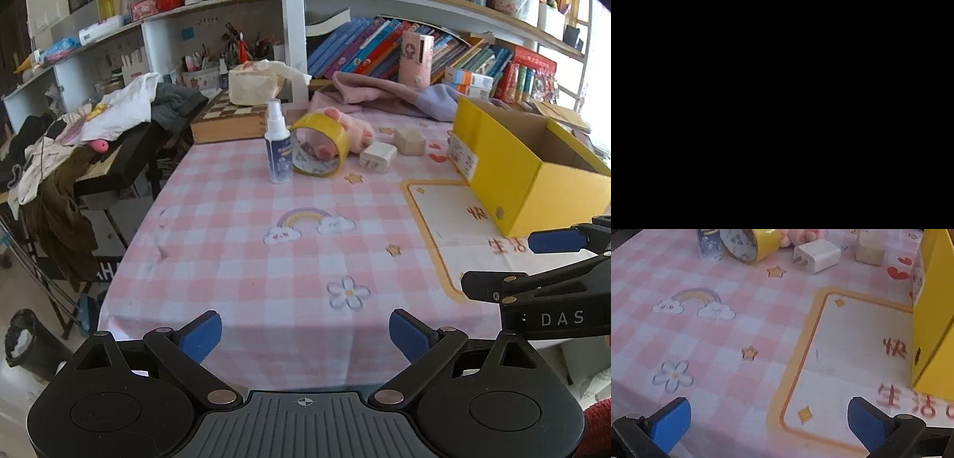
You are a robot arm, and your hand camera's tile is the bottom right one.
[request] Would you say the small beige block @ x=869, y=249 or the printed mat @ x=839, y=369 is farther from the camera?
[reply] the small beige block
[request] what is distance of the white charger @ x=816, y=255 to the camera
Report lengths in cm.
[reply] 36.3 centimetres
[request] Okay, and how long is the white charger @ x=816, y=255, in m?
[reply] 0.065 metres
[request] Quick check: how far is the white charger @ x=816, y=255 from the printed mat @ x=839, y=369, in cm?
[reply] 16.3 centimetres
